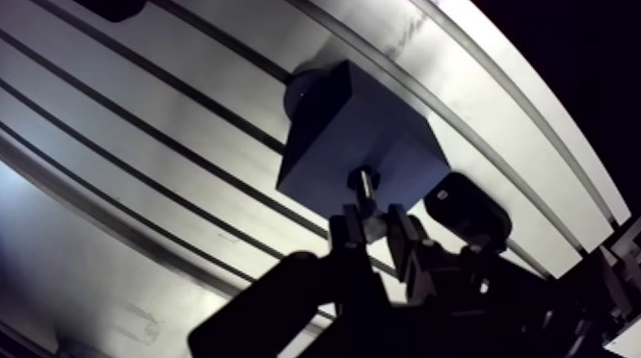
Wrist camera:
- Need depth of the small black fixture near (467, 212) from the camera. Roughly is fine. Don't use digits.
- Twenty-nine centimetres.
- farther from camera: the blue block near (334, 134) than the point at (297, 232)? Yes or no?
- No.
- Straight-line distance, the point at (18, 146) to the small black fixture near (467, 212)? Roughly is fine. Don't use digits.
- Forty-four centimetres.
- Of the point at (489, 59) and the point at (109, 345), is the latter farther from the camera? Yes or no?
- Yes.
- Depth reading at the point at (532, 41)? Roughly is fine. Don't use digits.
- Twenty-two centimetres.
